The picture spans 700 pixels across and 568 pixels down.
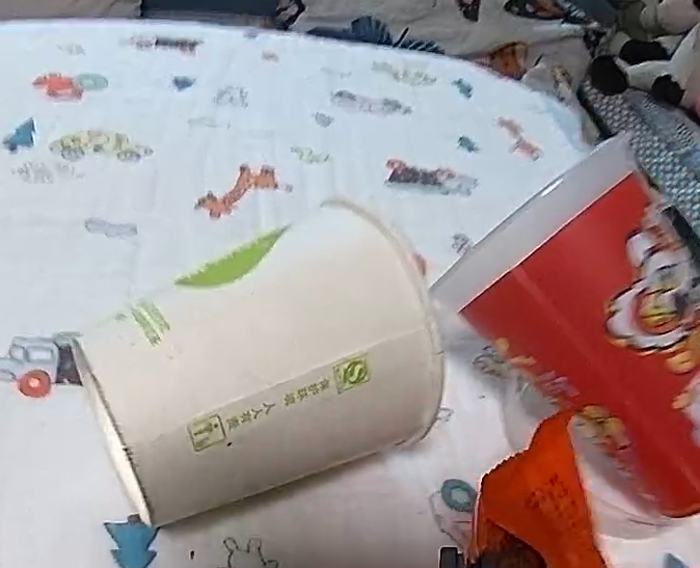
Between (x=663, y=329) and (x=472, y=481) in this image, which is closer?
(x=663, y=329)

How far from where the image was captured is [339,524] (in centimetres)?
17.7

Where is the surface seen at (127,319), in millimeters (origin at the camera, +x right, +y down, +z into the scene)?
(-53, 7, 147)

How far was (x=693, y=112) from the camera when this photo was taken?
3.587 ft

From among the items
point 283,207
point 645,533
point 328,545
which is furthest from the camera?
point 283,207

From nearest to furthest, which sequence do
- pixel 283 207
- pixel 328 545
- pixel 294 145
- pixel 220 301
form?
pixel 220 301 → pixel 328 545 → pixel 283 207 → pixel 294 145

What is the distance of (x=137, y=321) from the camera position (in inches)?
5.72

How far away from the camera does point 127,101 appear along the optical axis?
0.336 metres

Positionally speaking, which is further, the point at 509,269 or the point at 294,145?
the point at 294,145

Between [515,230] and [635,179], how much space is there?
4.8cm

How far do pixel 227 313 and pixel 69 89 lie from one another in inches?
10.23

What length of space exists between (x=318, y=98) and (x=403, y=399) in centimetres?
27.3

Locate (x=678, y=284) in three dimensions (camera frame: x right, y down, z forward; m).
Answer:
(0.097, -0.003, 0.174)

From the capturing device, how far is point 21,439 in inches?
6.76

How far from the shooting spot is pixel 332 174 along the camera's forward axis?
32.4 cm

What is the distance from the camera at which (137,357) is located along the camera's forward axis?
0.138 m

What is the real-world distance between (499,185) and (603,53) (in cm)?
102.6

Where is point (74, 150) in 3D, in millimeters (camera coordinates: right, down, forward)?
(-136, -70, 290)

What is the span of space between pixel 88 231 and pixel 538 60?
105.5 cm

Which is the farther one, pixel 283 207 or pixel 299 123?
pixel 299 123

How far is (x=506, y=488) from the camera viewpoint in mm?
148

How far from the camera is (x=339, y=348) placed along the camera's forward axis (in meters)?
0.154

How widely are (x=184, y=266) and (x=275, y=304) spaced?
105 mm
